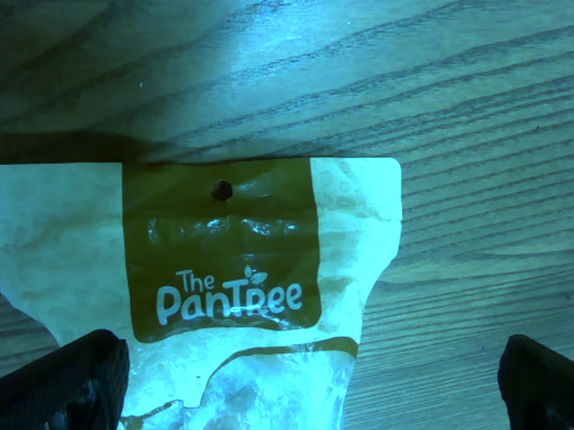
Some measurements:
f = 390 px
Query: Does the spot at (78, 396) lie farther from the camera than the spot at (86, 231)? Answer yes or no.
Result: no
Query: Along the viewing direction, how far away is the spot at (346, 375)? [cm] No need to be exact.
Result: 17
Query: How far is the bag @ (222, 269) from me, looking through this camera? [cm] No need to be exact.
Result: 14
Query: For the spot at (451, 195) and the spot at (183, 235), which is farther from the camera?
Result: spot at (451, 195)
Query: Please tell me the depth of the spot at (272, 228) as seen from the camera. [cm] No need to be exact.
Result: 15
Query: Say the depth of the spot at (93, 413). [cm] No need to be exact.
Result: 9
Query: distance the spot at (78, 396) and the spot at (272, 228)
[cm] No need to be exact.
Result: 8
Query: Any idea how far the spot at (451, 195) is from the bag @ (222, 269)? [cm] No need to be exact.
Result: 11
